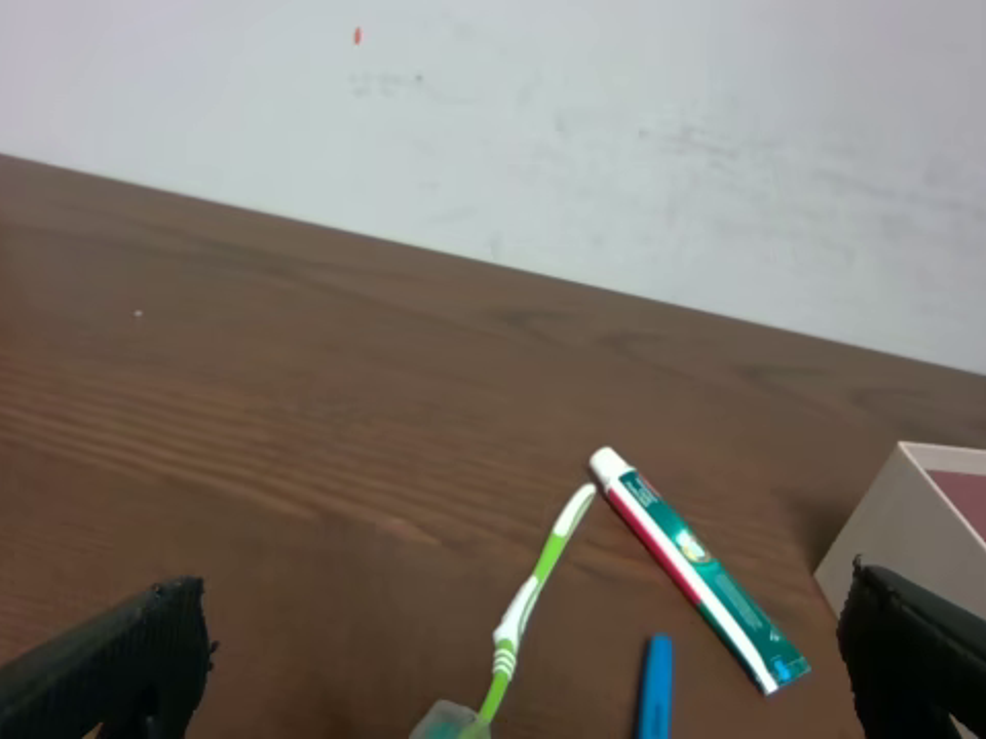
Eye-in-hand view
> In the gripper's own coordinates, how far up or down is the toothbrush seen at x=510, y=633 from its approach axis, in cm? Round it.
down: 15 cm
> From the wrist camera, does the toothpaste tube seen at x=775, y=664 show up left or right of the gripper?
right
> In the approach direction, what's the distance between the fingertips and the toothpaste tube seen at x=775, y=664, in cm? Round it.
approximately 13 cm
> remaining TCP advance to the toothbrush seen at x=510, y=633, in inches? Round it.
approximately 5 in
